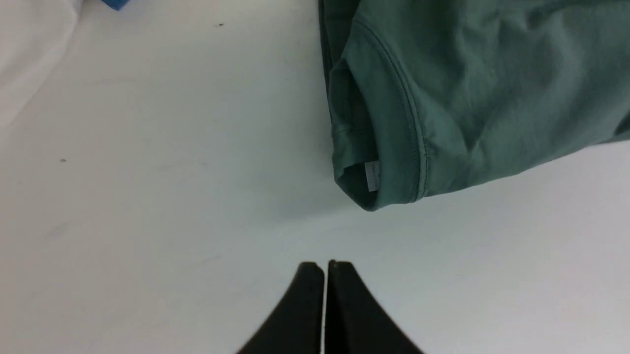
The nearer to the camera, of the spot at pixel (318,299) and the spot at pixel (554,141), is the spot at pixel (318,299).
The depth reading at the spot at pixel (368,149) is 28.2 centimetres.
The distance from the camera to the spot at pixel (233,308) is 31.1 centimetres.
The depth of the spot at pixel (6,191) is 30.0 centimetres.
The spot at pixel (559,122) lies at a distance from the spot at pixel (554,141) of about 1.2 centimetres.
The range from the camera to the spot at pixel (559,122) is 28.4 centimetres.
